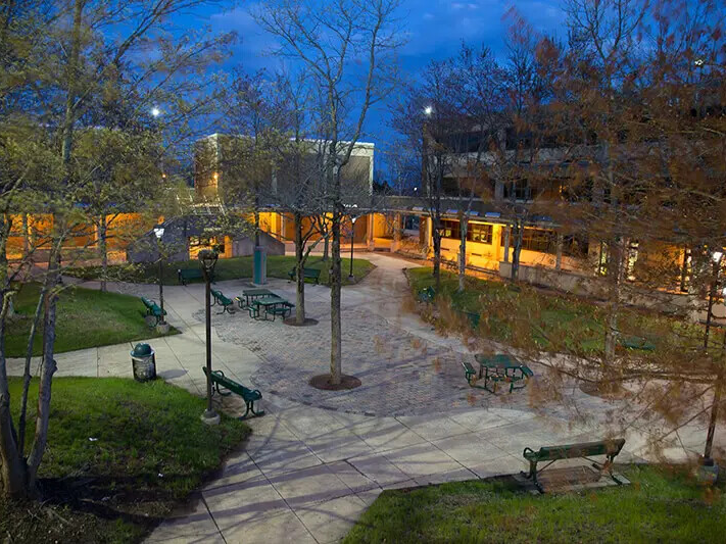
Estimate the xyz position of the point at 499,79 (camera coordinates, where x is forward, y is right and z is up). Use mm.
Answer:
(22547, 5690, 8029)

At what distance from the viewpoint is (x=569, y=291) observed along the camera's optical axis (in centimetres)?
763

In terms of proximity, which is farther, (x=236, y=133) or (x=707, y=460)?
(x=236, y=133)

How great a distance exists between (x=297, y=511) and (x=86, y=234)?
15.1ft

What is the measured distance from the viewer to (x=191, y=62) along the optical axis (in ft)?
25.0

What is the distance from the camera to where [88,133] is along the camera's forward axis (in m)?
6.86

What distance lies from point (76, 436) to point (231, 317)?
34.4 ft

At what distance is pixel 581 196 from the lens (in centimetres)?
840

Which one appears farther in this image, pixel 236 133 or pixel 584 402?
pixel 236 133

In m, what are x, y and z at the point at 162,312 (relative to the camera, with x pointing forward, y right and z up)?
(16.64, -6.16, -1.26)

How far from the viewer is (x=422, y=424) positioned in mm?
10590

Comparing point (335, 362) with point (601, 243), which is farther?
point (335, 362)

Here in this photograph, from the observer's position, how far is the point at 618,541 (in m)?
6.48

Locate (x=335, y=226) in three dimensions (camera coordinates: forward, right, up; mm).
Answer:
(12764, -651, 1084)

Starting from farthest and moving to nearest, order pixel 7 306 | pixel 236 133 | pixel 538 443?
pixel 236 133, pixel 538 443, pixel 7 306

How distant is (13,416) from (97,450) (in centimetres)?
163

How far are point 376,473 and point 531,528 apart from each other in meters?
2.66

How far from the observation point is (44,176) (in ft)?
22.5

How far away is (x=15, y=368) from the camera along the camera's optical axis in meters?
12.9

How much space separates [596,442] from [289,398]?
20.3 ft

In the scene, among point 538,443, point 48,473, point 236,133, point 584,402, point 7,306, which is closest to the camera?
point 7,306

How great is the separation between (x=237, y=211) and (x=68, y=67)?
32.0 ft

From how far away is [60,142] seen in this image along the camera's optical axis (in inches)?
282
